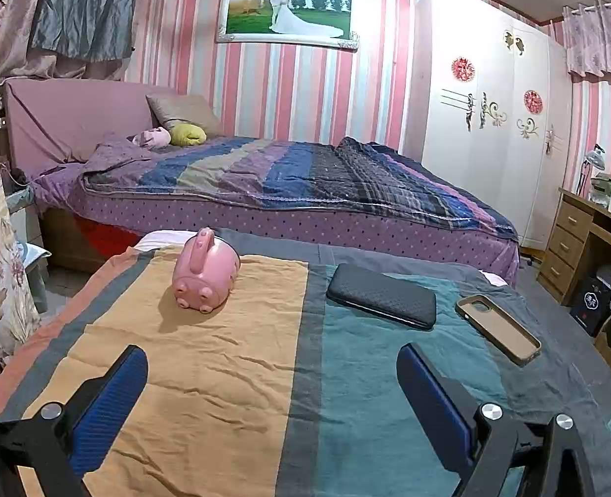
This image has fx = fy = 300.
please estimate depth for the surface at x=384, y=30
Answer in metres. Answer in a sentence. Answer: The distance between the lens and the surface at x=384, y=30 is 2.27 m.
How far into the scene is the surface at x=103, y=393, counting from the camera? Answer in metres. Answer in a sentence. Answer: Seen from the camera, the surface at x=103, y=393 lies at a depth of 0.07 m.
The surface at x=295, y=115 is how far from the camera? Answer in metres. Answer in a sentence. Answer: The distance from the camera to the surface at x=295, y=115 comes out to 2.66 m.
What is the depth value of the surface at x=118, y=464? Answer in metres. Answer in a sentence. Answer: The picture puts the surface at x=118, y=464 at a depth of 0.15 m.
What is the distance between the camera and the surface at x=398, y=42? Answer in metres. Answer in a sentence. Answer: The distance from the camera to the surface at x=398, y=42 comes out to 2.31 m.
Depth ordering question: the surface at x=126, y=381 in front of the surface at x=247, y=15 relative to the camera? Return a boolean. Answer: true
